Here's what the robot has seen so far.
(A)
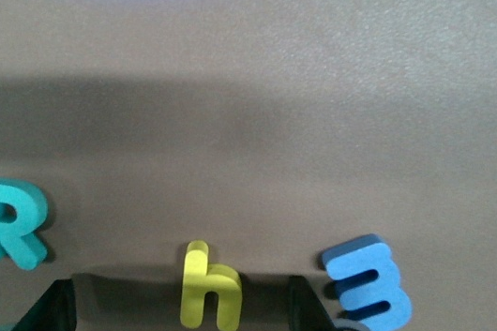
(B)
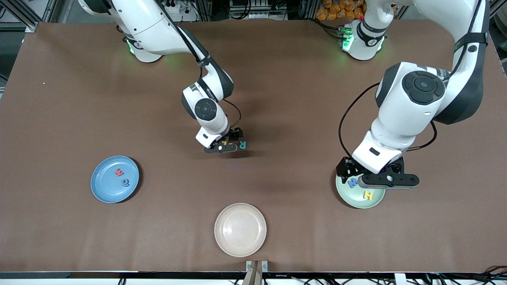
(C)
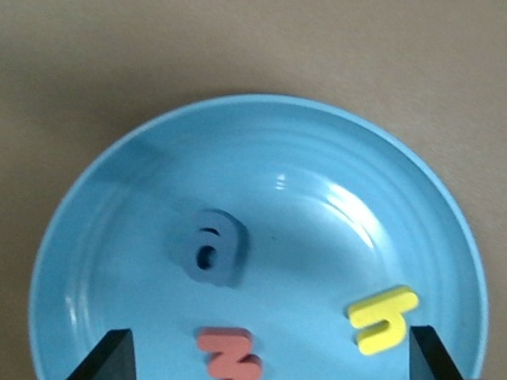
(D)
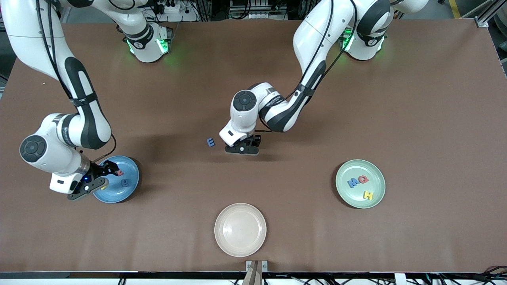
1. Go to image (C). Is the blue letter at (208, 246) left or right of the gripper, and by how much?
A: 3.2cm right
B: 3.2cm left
B
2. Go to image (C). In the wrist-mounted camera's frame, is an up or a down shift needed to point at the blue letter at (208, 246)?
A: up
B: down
A
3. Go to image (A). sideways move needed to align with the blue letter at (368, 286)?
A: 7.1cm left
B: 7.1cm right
B
